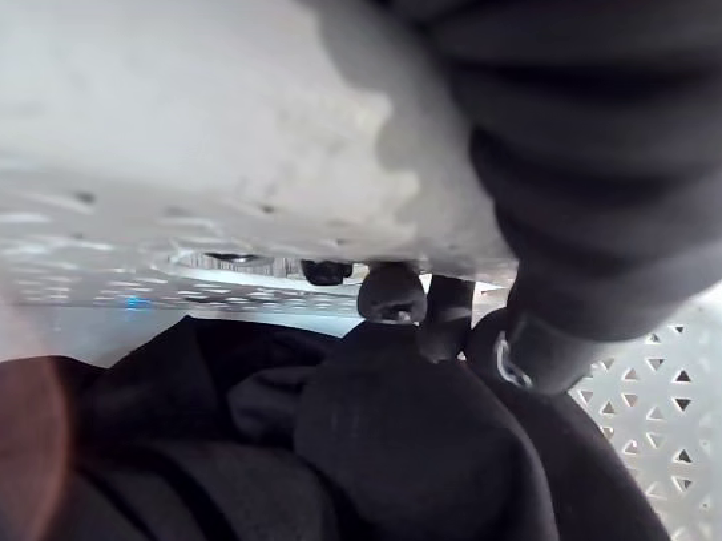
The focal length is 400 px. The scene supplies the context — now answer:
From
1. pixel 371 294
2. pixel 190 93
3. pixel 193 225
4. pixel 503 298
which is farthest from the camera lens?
pixel 503 298

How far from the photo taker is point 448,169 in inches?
2.59

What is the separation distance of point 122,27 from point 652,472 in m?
0.198

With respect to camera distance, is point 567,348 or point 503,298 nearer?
point 567,348

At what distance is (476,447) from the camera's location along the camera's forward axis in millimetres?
95

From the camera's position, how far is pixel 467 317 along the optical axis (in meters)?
0.115

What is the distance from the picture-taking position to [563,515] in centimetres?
9.6

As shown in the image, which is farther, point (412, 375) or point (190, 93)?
point (412, 375)

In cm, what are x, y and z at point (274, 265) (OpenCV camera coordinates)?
(-2.5, -0.1, 11.6)

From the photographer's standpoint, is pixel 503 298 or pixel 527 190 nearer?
pixel 527 190

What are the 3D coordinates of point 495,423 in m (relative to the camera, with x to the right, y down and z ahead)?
(0.034, 0.039, 0.098)

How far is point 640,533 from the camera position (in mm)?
95

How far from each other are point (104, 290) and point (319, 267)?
8.9 cm

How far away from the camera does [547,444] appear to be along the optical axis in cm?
10.3

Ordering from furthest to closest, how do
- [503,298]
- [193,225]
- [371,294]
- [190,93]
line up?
[503,298]
[371,294]
[193,225]
[190,93]

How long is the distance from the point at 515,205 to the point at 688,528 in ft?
0.527

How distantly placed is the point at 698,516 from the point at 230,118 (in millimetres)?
194

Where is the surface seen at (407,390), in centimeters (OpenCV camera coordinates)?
(1.3, 3.3, 10.8)

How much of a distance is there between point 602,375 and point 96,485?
176 mm

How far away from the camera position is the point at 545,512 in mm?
87

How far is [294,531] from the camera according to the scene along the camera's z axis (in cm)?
8.5

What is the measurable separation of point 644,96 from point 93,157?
0.061 meters

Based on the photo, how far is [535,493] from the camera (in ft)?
0.289
